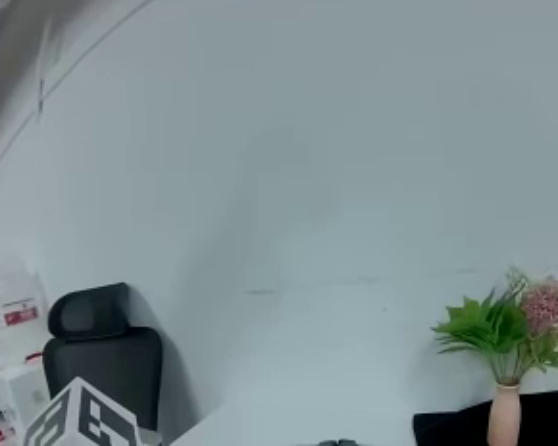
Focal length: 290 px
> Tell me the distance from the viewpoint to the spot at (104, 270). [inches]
Approximately 38.1 in.
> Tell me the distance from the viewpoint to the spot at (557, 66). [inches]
Approximately 16.3 in.
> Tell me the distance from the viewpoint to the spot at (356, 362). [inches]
Approximately 21.7 in.
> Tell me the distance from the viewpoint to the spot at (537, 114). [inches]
Approximately 16.9 in.
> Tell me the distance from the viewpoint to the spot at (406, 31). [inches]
Approximately 22.2 in.
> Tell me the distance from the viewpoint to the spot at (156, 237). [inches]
Approximately 33.1 in.
